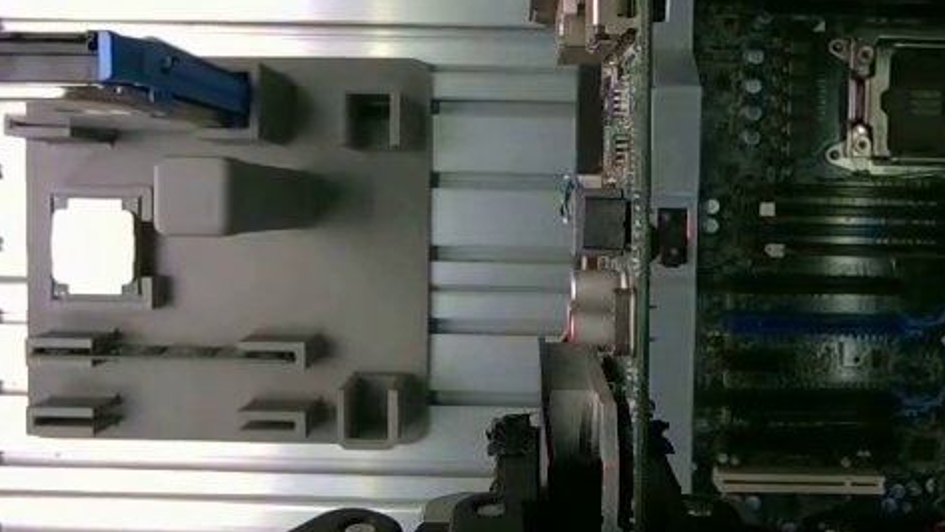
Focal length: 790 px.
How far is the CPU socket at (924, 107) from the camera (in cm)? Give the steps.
Actual span ≈ 7.5 cm
Edges: (922, 177), (927, 31)
Span in the image = √((927 - 922)² + (177 - 31)²) = 146 px
Distance = focal length · actual span / span in the image = 790 · 7.5 / 146 = 40.6 cm
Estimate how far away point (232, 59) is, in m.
0.422
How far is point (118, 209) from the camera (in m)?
0.408
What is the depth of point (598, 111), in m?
0.406
